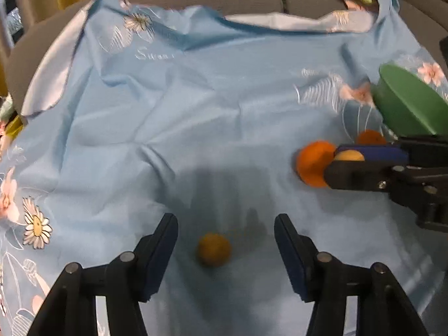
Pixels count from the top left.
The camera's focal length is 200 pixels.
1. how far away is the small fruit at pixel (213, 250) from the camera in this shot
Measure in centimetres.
13.6
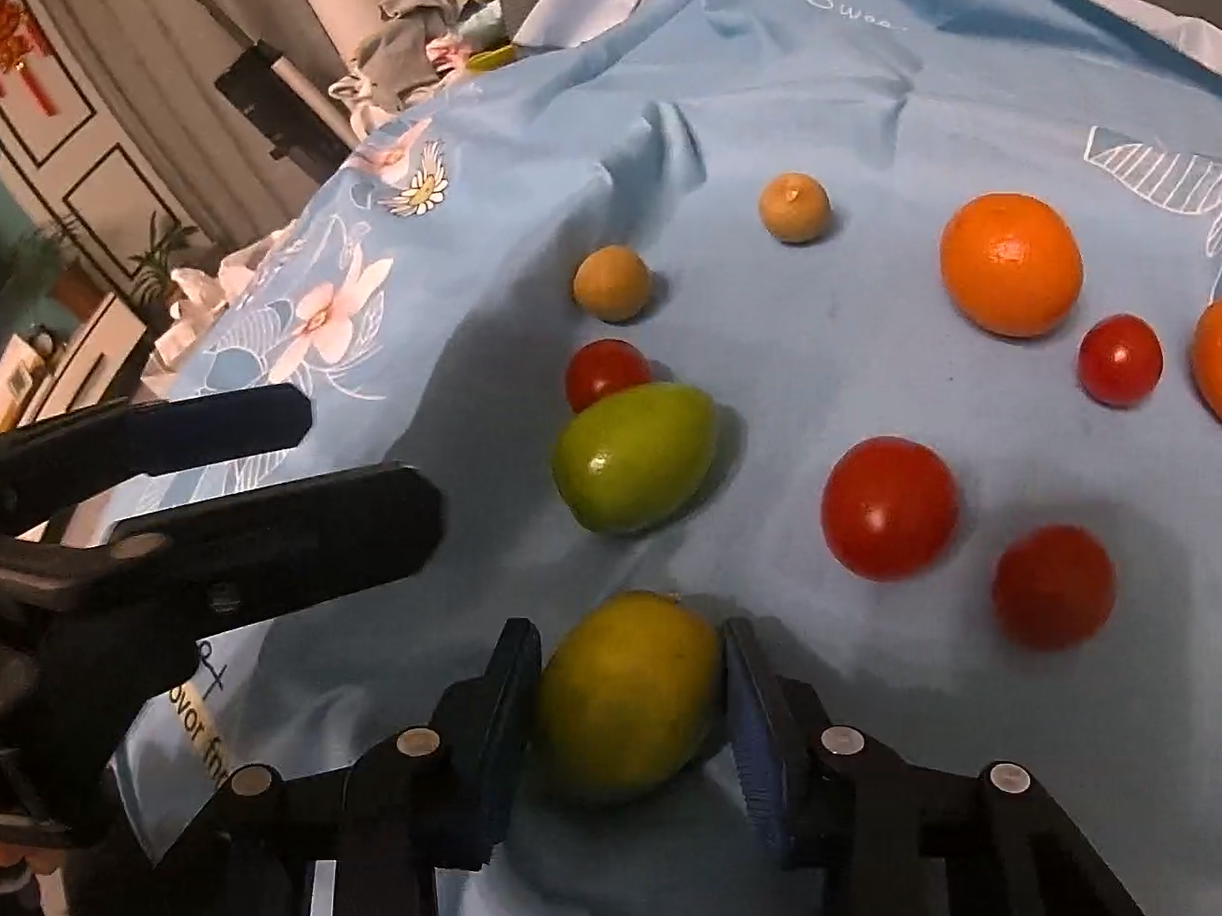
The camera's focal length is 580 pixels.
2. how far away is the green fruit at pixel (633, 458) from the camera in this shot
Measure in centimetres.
13.0
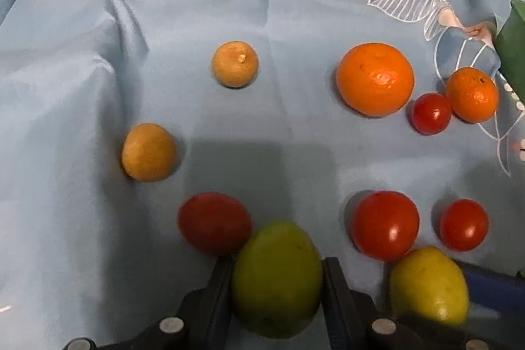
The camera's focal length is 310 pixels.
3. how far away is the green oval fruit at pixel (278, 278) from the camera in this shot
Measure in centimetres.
9.6
